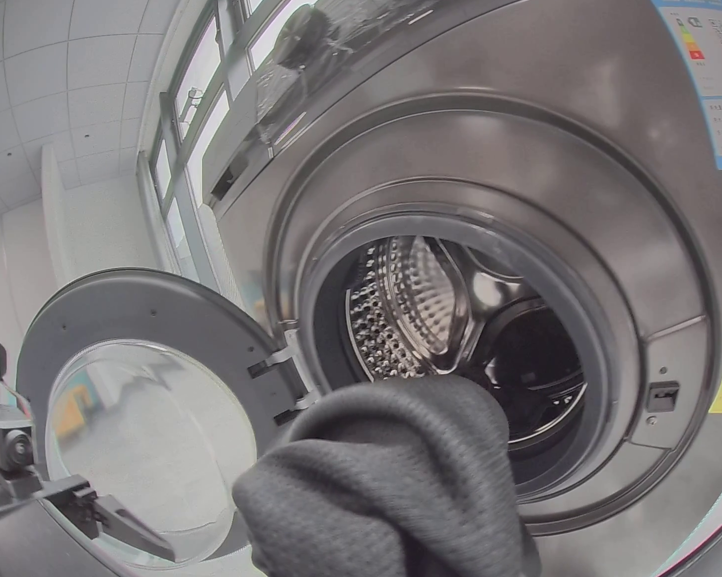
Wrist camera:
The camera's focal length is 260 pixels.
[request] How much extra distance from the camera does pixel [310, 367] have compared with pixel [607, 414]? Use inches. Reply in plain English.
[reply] Compared with pixel [607, 414], pixel [310, 367] is farther from the lens by 8.7 in.
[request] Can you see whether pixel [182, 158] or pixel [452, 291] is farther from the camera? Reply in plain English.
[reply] Of pixel [182, 158] and pixel [452, 291], the one sitting further away is pixel [182, 158].
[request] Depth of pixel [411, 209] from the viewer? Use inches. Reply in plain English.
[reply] Judging by eye, pixel [411, 209] is 6.8 in from the camera.
